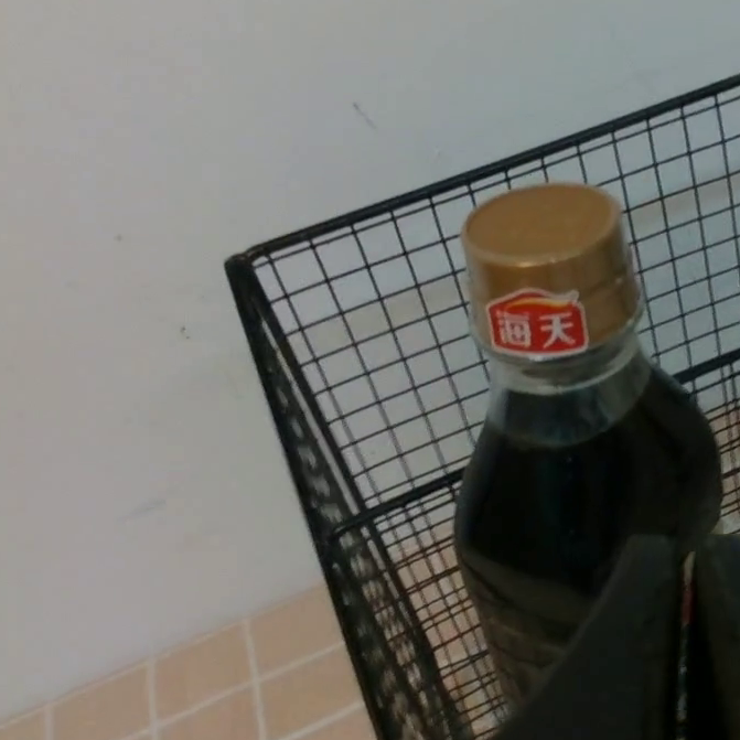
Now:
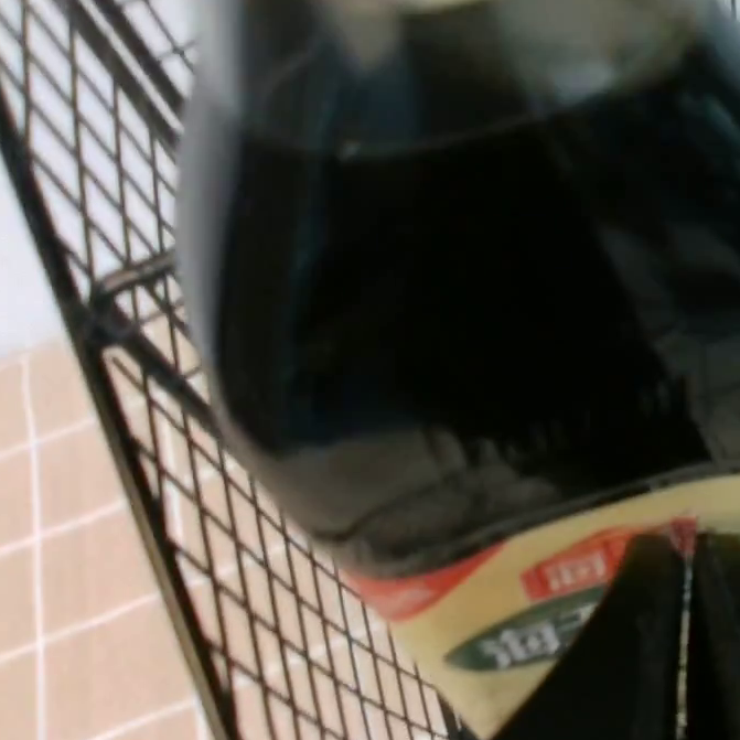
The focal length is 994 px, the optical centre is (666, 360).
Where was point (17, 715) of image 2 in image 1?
out of view
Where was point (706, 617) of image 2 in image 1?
on the gripper
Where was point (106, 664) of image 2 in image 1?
out of view
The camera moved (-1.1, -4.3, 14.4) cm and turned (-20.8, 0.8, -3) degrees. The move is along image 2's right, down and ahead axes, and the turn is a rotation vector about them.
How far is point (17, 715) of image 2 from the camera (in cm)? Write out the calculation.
Same point in image 1: out of view, so can't triangulate
Estimated depth: about 31.2 cm
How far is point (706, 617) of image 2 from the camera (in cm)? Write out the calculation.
Same point in image 1: it moves with the camera, so can't triangulate
Estimated depth: about 9.6 cm
